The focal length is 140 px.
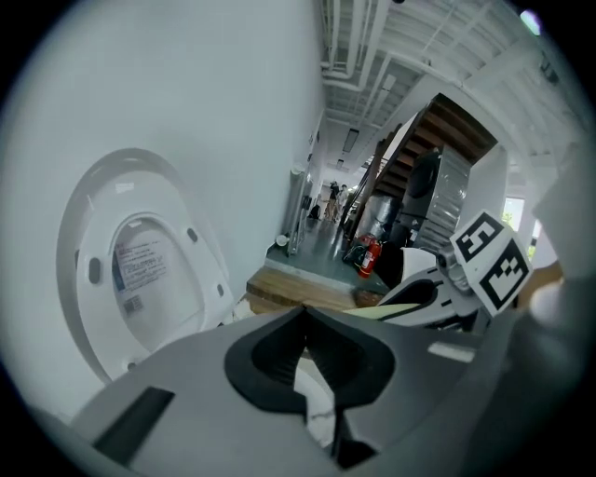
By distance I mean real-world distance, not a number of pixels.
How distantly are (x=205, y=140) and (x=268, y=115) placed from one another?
0.482m

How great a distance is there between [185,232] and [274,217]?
107.4 centimetres

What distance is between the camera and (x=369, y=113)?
1.803 m

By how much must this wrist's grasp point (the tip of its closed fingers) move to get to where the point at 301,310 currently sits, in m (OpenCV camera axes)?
(-0.006, 0.003, -0.011)

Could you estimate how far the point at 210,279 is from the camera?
35.9 cm

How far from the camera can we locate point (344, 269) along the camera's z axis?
5.522ft

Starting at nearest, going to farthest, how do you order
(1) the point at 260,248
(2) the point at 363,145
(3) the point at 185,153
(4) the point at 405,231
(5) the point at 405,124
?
(3) the point at 185,153 → (1) the point at 260,248 → (4) the point at 405,231 → (5) the point at 405,124 → (2) the point at 363,145

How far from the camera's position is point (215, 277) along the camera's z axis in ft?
1.230

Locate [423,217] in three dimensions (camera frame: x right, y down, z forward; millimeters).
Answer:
(1298, -199, 1183)

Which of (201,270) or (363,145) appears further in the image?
(363,145)

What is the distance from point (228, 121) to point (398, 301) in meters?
0.722

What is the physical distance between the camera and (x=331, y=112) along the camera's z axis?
6.995 feet

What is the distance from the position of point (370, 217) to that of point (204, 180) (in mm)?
2360

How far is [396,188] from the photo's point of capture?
2.618 m

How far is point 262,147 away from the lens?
726mm

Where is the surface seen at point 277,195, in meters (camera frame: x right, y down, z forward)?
(-0.196, -0.384, 1.264)

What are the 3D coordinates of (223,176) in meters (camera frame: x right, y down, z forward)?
(-0.321, -0.254, 0.524)

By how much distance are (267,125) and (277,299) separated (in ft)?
4.181

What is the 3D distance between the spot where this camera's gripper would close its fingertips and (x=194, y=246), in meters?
0.352

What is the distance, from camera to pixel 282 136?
92.3 cm

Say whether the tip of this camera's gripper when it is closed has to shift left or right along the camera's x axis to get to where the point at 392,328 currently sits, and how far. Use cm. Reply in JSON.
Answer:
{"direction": "right", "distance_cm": 4.3}

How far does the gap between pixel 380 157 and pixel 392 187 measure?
0.703 metres

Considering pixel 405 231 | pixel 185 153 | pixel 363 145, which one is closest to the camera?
pixel 185 153

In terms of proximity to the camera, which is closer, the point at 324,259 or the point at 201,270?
the point at 201,270

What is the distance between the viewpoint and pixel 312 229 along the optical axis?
3176 mm

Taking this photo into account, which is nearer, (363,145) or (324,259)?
(324,259)

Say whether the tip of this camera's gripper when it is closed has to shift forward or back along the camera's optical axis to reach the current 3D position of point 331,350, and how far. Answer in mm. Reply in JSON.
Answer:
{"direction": "back", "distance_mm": 37}
